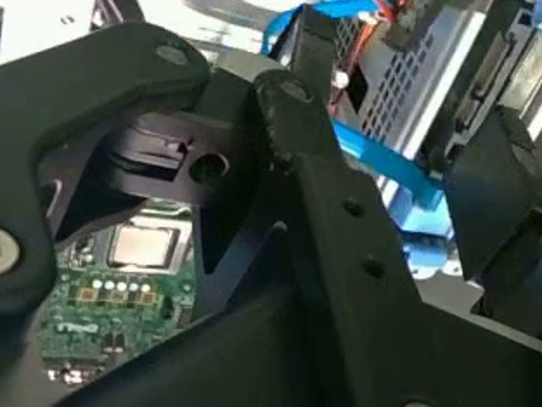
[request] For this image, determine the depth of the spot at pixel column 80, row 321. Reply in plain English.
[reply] From where the picture was taken, the spot at pixel column 80, row 321 is about 474 mm away.
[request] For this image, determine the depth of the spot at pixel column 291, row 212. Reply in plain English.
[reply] From where the picture was taken, the spot at pixel column 291, row 212 is about 92 mm away.
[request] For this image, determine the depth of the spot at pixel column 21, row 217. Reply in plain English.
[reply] From where the picture was taken, the spot at pixel column 21, row 217 is about 75 mm away.
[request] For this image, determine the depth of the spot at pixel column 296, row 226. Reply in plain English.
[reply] From where the picture was taken, the spot at pixel column 296, row 226 is about 90 mm away.
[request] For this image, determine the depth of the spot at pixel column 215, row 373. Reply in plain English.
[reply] From where the picture was taken, the spot at pixel column 215, row 373 is about 73 mm away.
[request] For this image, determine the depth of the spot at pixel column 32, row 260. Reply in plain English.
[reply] From where the picture was taken, the spot at pixel column 32, row 260 is about 71 mm away.
